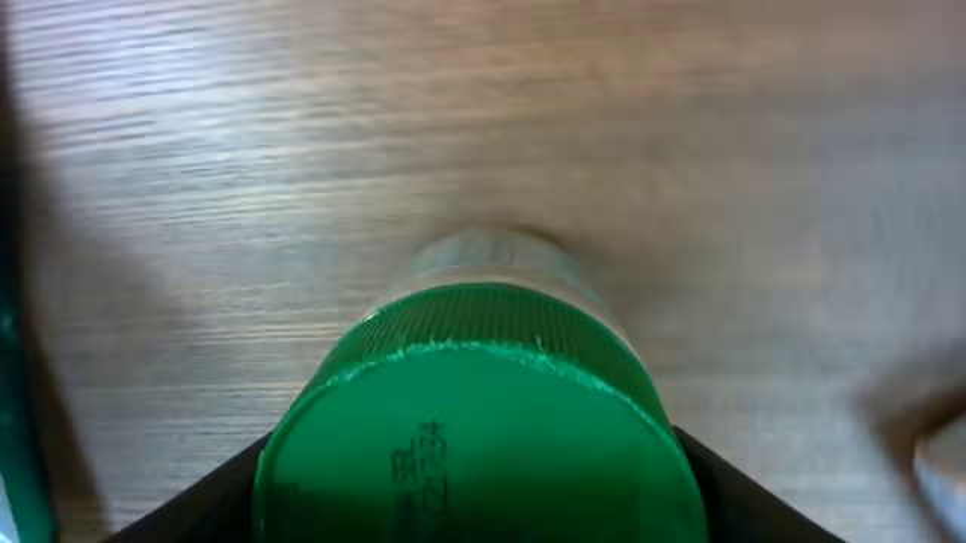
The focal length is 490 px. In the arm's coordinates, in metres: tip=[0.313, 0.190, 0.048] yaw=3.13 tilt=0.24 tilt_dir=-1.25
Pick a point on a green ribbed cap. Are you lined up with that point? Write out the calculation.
Green ribbed cap: pixel (476, 415)
Spot straight below the gripper: (477, 450)
Error right in the image ≈ 0.002 m
Error up in the image ≈ 0.021 m
Image right, in the arm's axes = (cos(yaw), sin(yaw)) = (cos(3.13), sin(3.13)) = (-1.000, 0.012)
Image up, in the arm's axes = (-sin(yaw), cos(yaw)) = (-0.012, -1.000)
Move = error right * image right + error up * image up = 0.002 * (-1.000, 0.012) + 0.021 * (-0.012, -1.000) = (-0.002, -0.021) m
Goal = tip + move = (0.313, 0.190) + (-0.002, -0.021) = (0.311, 0.169) m
Distance to move = sqrt((-0.002)^2 + (-0.021)^2) = 0.021 m
Lined up (within 0.02 m)? 0.021 >= 0.02, so no
